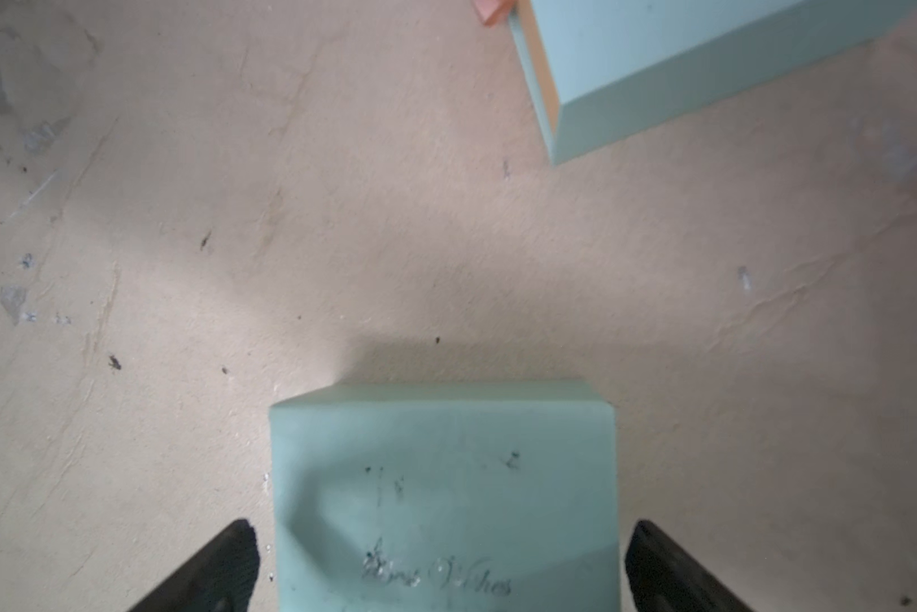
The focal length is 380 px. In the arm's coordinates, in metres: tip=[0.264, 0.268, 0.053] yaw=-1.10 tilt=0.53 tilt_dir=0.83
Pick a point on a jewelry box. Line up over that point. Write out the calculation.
Jewelry box: at (446, 469)
Going straight down, the gripper lands at: (444, 553)
Error right in the picture ≈ 0.000 m
Error up in the picture ≈ 0.020 m
Picture right, in the arm's axes = (cos(yaw), sin(yaw)) = (cos(-1.10), sin(-1.10)) = (0.454, -0.891)
Picture up, in the arm's axes = (-sin(yaw), cos(yaw)) = (0.891, 0.454)
Move = error right · picture right + error up · picture up = 0.000 · (0.454, -0.891) + 0.020 · (0.891, 0.454) = (0.018, 0.009) m
Target = tip + move = (0.264, 0.268) + (0.018, 0.009) = (0.282, 0.277) m
Length of the move = √(0.018² + 0.009²) = 0.02012 m
Already lined up (within 0.02 m)? 0.02012 ≥ 0.02, so no
